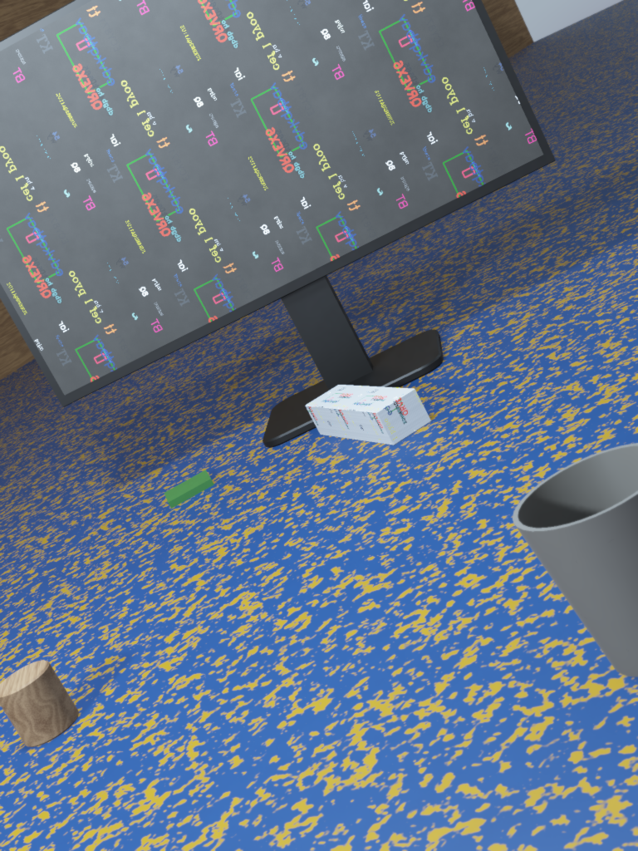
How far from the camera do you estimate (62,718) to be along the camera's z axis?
1.055 meters

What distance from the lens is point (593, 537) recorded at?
684 millimetres

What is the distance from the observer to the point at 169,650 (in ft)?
3.641

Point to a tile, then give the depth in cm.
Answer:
[188,489], 153.6 cm

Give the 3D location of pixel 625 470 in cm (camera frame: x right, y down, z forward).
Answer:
(16.2, 2.4, 74.9)

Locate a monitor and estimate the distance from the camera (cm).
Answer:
(238, 172), 155.1 cm

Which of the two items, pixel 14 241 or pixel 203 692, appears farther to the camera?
pixel 14 241

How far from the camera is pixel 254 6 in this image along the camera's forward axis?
4.928 feet

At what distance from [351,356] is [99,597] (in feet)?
1.426

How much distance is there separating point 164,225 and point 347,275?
89.9 centimetres

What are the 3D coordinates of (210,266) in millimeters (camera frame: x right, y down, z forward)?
(-121, -177, 1581)

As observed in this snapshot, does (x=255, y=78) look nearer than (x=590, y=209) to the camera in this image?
Yes

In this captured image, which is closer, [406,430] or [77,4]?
[406,430]

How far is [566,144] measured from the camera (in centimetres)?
260.9

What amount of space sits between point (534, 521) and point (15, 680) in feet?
1.602

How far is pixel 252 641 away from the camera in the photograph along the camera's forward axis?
103.8 centimetres

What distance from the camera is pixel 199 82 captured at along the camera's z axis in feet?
5.008

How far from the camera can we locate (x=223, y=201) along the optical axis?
5.119ft

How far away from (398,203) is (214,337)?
1.019 meters
